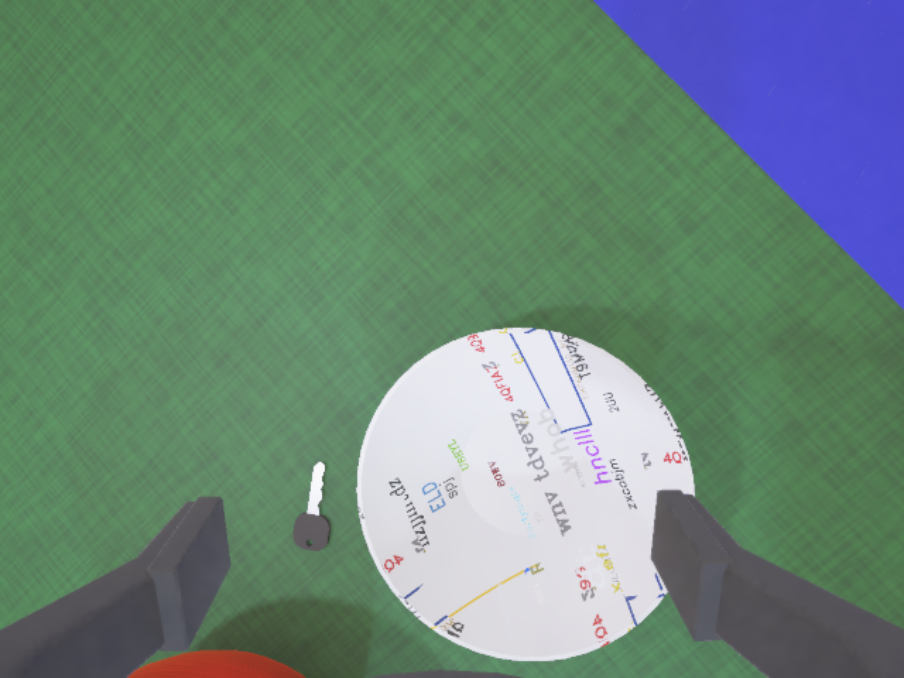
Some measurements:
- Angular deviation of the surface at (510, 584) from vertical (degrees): 47 deg
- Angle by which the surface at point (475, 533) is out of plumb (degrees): 48 deg
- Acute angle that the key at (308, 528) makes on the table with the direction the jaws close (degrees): 80 deg
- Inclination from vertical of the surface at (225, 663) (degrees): 12 deg
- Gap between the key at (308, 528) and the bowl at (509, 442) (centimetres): 5 cm
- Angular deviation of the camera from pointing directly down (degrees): 10 deg
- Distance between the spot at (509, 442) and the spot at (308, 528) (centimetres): 12 cm
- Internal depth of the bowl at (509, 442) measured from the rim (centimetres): 4 cm
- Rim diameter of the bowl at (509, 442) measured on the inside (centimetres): 14 cm
